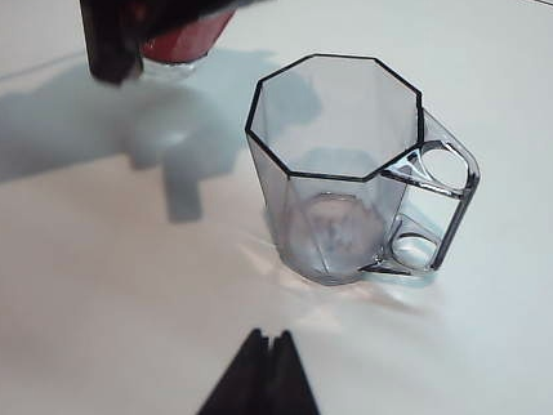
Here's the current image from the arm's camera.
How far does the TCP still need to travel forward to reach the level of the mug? 8.0 in
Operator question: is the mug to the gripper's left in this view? No
